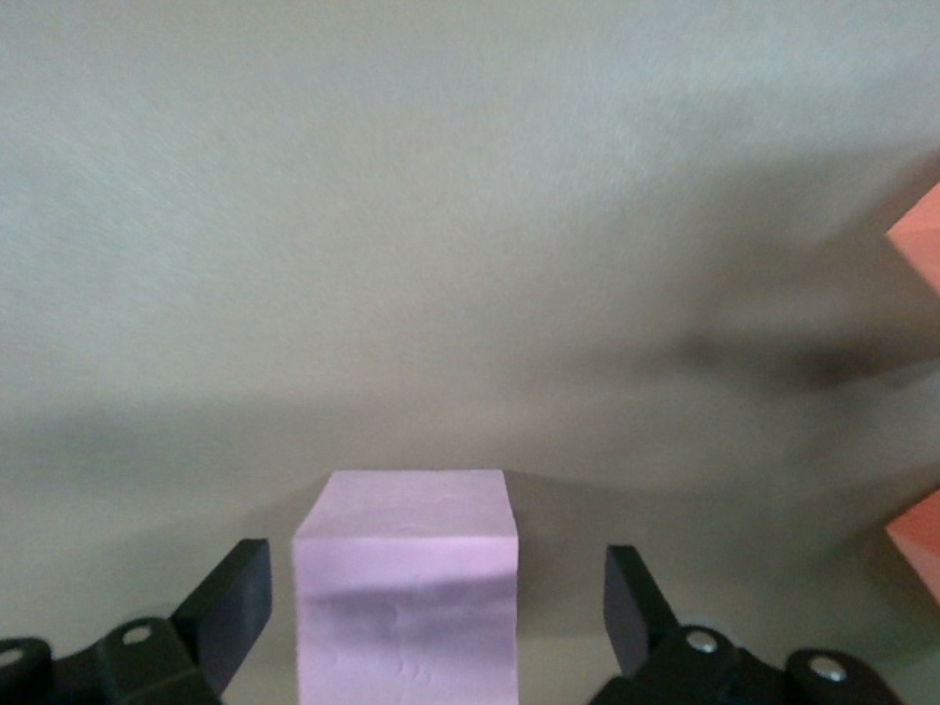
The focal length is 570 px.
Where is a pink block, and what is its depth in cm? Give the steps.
Pixel: (406, 554)
Edge pixels: (295, 587), (516, 587)
Apparent size = 516 - 295 = 221 px
True size ≈ 6.1 cm
Depth = focal length × true size / apparent size = 570 × 6.1 / 221 = 15.7 cm
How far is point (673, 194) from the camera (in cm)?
20.3
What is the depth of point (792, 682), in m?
0.097
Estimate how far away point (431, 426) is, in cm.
21.1
